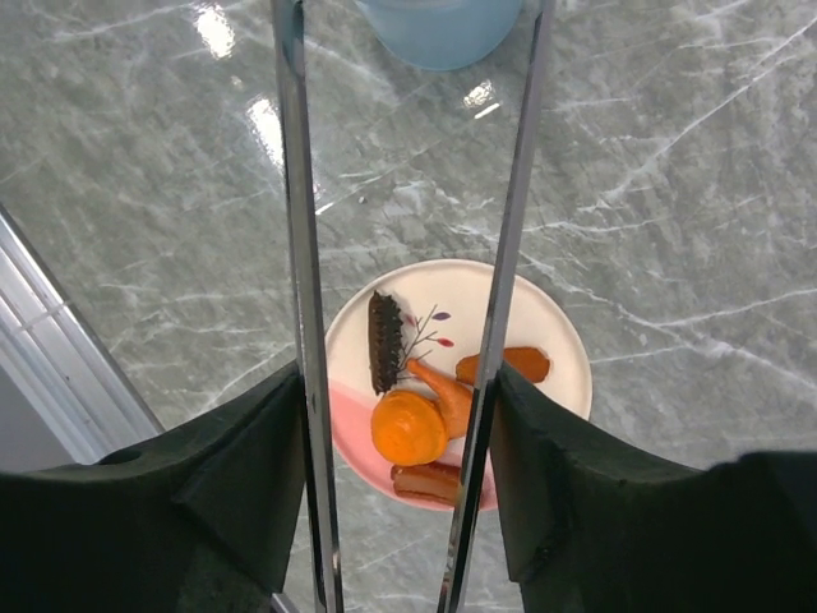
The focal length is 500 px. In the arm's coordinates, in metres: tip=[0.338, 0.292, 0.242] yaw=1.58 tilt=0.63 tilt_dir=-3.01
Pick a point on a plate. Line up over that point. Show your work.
Plate: at (441, 294)
Spot straight below the gripper: (442, 251)
Error right in the image ≈ 0.000 m
Error up in the image ≈ -0.031 m
Image right, in the arm's axes = (cos(yaw), sin(yaw)) = (cos(1.58), sin(1.58)) = (-0.009, 1.000)
Image up, in the arm's axes = (-sin(yaw), cos(yaw)) = (-1.000, -0.009)
Move = error right · image right + error up · image up = 0.000 · (-0.009, 1.000) + (-0.031) · (-1.000, -0.009) = (0.031, 0.000) m
New position = tip + move = (0.338, 0.292) + (0.031, 0.000) = (0.369, 0.292) m
Length of the move = √(0.031² + 0.000²) = 0.031 m
Already lined up (within 0.02 m)? 0.031 ≥ 0.02, so no
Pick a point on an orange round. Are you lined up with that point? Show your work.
Orange round: at (410, 434)
Spot straight below the gripper: (442, 251)
Error right in the image ≈ -0.020 m
Error up in the image ≈ -0.128 m
Image right, in the arm's axes = (cos(yaw), sin(yaw)) = (cos(1.58), sin(1.58)) = (-0.009, 1.000)
Image up, in the arm's axes = (-sin(yaw), cos(yaw)) = (-1.000, -0.009)
Move = error right · image right + error up · image up = -0.020 · (-0.009, 1.000) + (-0.128) · (-1.000, -0.009) = (0.128, -0.019) m
New position = tip + move = (0.338, 0.292) + (0.128, -0.019) = (0.466, 0.273) m
Length of the move = √(0.128² + (-0.019)²) = 0.129 m
Lined up (within 0.02 m)? 0.129 ≥ 0.02, so no
